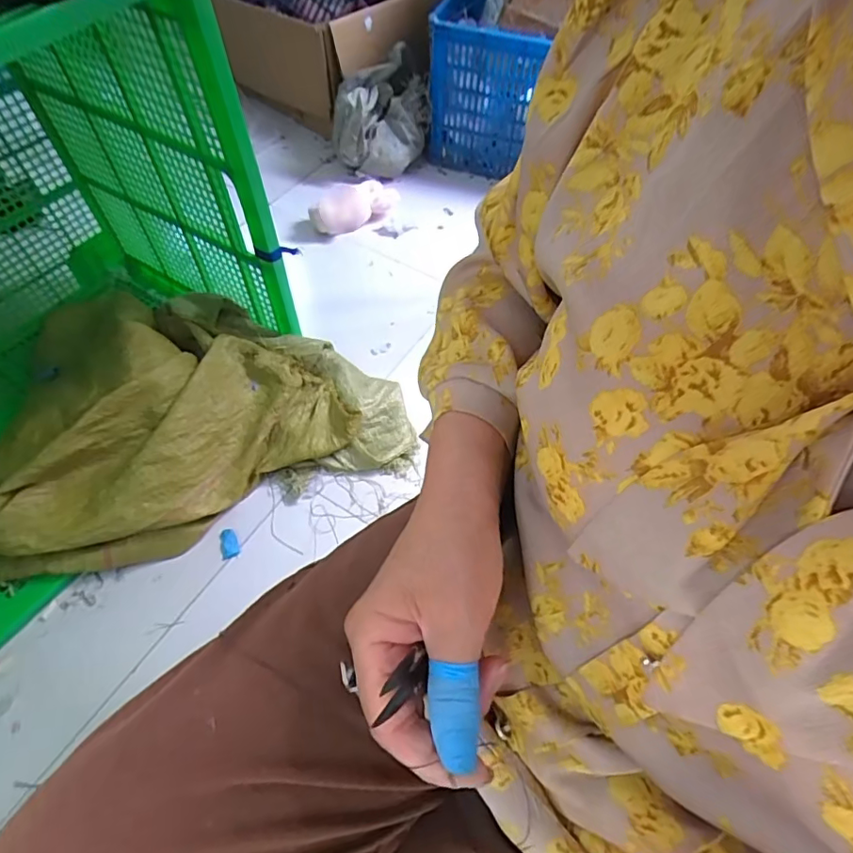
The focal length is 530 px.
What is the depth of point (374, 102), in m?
1.343
